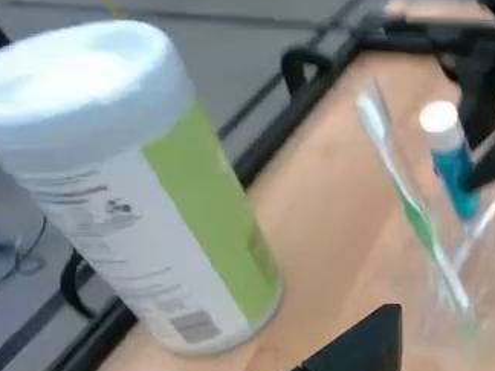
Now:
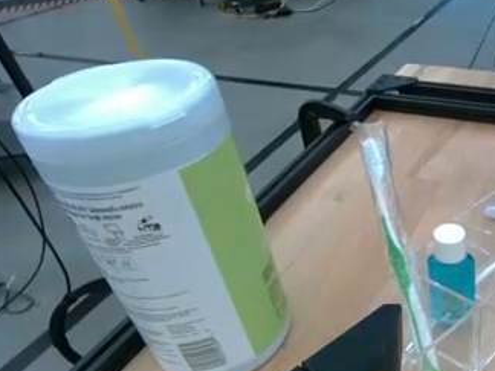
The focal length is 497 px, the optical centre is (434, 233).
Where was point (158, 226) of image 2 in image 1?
[128, 208]
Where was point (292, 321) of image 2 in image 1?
[285, 287]
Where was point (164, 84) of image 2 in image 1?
[116, 54]
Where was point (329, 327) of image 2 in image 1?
[323, 290]
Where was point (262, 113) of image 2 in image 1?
[245, 58]
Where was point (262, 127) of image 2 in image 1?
[252, 70]
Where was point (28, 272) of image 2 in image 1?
[33, 234]
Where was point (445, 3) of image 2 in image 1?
out of view
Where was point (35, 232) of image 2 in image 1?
hidden
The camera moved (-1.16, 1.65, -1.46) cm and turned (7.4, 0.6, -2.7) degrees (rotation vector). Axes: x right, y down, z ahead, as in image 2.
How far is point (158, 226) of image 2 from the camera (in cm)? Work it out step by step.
Same point in image 1: (128, 208)
Lens distortion: small
Corrected for the turn = (128, 208) rotated by (-7.4, -0.6, 2.7) degrees = (121, 258)
Parallax in x = 121 - 158 = -37 px
Pixels from centre = 121 - 434 = -313 px
Depth = (focal length * move right - pixels from centre * move ahead) / parallax = (497 * (-1.16) - (-313) * (-1.46)) / (-37) = (-576.52 - 456.98) / (-37) = -1033.5 / (-37) = 27.9 cm
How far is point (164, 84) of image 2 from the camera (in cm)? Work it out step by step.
Same point in image 1: (116, 54)
Lens distortion: small
Corrected for the turn = (116, 54) rotated by (-7.4, -0.6, 2.7) degrees = (128, 109)
Parallax in x = 128 - 164 = -36 px
Pixels from centre = 128 - 434 = -306 px
Depth = (focal length * move right - pixels from centre * move ahead) / parallax = (497 * (-1.16) - (-306) * (-1.46)) / (-36) = (-576.52 - 446.76) / (-36) = -1023.28 / (-36) = 28.4 cm
